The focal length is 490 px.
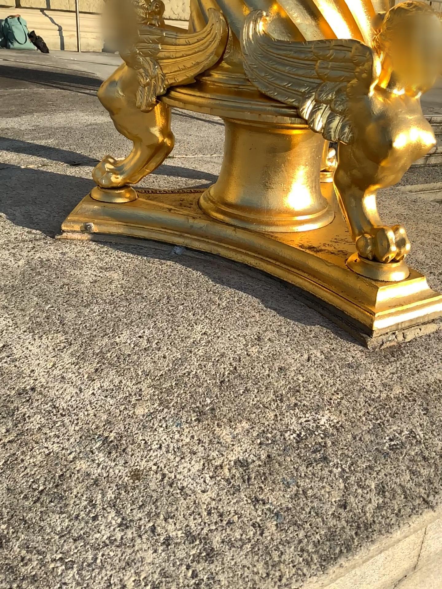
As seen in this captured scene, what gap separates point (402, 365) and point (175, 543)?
46 centimetres

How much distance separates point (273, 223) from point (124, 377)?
1.61 feet

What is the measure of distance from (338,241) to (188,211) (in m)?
0.33

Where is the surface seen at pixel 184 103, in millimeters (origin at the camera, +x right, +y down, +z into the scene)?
(-67, -343, 909)

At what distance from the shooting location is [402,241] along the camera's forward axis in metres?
0.86

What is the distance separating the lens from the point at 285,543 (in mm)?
489

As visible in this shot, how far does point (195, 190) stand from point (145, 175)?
0.75 ft

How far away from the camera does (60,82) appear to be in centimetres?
312

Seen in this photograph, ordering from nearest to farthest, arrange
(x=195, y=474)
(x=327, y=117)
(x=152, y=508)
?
(x=152, y=508), (x=195, y=474), (x=327, y=117)

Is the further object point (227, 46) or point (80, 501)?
point (227, 46)

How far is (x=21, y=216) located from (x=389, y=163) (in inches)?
34.2

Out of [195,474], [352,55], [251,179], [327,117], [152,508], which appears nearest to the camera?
[152,508]

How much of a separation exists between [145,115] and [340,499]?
0.83 metres

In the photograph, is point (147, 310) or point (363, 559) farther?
point (147, 310)

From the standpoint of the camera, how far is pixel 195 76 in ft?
2.93

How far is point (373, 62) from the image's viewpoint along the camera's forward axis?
769mm

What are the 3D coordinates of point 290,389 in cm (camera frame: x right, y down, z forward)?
(10, 14, 69)

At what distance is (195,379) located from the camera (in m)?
0.69

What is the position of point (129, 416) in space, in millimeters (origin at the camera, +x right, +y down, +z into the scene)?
(-116, 164, 623)

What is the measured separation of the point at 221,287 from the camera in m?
0.93

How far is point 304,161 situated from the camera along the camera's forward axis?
1024 mm

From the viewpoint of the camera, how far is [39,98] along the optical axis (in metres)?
2.65
